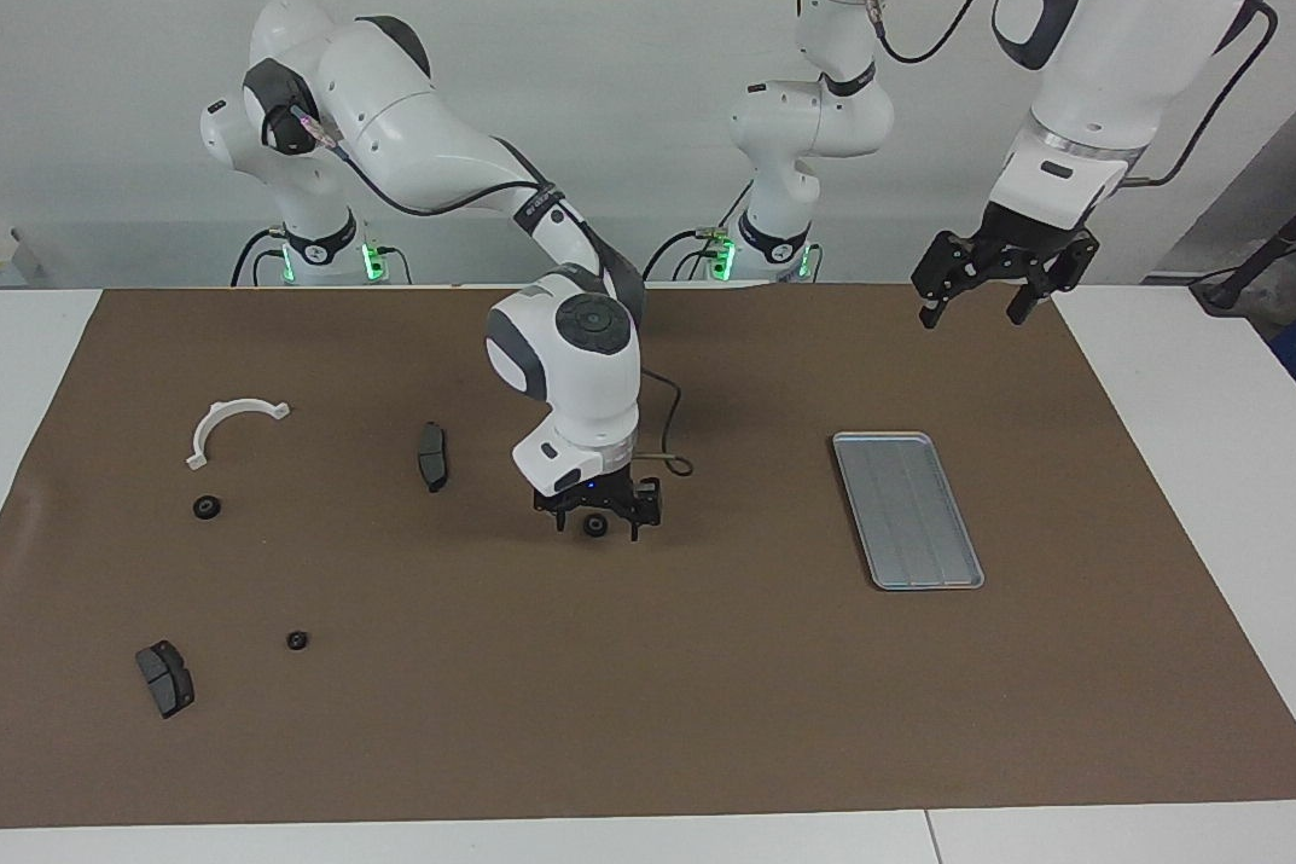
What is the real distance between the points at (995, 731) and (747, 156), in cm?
87.3
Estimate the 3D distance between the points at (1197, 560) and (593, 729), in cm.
83.0
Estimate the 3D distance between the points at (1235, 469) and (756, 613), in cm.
76.4
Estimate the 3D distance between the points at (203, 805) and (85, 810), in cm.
12.2
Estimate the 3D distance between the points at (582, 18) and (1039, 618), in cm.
133.0
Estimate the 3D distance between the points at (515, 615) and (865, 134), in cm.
88.0
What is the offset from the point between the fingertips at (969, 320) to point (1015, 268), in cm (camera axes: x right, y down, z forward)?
0.4, -3.7, -6.7
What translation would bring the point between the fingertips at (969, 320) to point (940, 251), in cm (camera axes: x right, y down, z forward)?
-6.8, -5.1, -7.5
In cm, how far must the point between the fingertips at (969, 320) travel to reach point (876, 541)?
34.1
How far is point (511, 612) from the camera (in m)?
0.91
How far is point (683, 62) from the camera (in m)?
1.59
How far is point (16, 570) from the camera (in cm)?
92.7
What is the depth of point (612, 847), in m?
0.77
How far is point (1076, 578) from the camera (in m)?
0.96
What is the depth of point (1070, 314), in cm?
123.7
